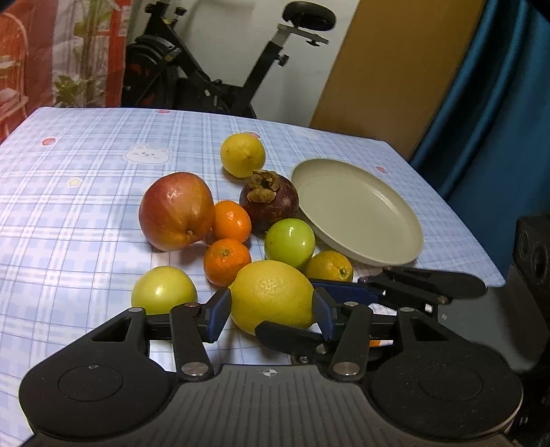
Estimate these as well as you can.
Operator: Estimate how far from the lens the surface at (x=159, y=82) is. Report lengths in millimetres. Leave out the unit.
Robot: 961
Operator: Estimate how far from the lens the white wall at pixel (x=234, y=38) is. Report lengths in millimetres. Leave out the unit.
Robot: 1030
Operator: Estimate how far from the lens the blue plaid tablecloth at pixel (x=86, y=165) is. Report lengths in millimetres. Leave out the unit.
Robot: 262
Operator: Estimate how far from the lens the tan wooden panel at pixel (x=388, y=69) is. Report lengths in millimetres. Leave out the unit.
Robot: 525
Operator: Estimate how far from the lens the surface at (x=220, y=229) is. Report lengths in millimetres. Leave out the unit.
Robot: 223
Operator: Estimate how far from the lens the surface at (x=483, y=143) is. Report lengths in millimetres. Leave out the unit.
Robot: 447
